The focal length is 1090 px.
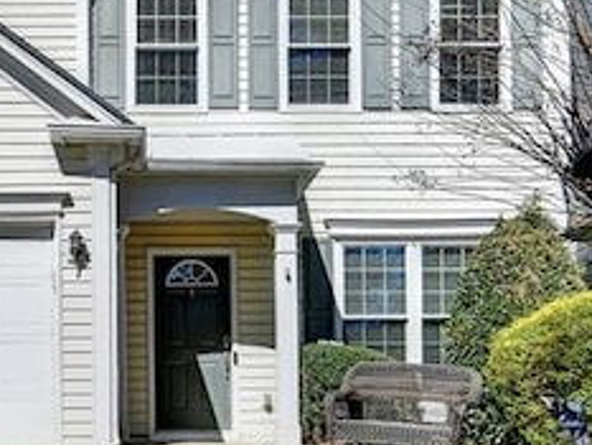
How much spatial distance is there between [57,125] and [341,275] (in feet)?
14.2

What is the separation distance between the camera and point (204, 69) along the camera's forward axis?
13.6 m

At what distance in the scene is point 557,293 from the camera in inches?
485

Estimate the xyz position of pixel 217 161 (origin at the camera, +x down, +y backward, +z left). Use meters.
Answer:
(-0.66, -11.69, 0.86)

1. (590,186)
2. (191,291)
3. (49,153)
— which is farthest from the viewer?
(191,291)

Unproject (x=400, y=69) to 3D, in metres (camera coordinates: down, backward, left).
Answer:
(-1.91, -13.71, -1.28)

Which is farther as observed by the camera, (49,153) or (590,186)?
(49,153)

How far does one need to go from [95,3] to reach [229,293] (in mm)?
4036

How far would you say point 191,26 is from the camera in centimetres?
1365

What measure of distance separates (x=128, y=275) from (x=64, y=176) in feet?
7.14

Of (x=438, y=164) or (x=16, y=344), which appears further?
(x=438, y=164)

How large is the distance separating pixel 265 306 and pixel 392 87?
3.18m

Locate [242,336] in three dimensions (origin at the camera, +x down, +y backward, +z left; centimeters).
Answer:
(136, -1296, 65)

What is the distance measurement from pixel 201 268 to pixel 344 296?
70.8 inches

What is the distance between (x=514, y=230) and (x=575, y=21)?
6.97 m

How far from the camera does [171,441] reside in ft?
41.3

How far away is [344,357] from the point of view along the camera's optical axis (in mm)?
12397

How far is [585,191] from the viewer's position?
18.8 feet

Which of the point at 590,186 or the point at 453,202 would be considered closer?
the point at 590,186

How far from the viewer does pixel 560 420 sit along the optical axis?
1032cm

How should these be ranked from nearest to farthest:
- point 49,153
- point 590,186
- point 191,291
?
point 590,186, point 49,153, point 191,291

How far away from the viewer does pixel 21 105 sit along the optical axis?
10862mm

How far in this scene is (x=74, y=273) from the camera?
10972 mm
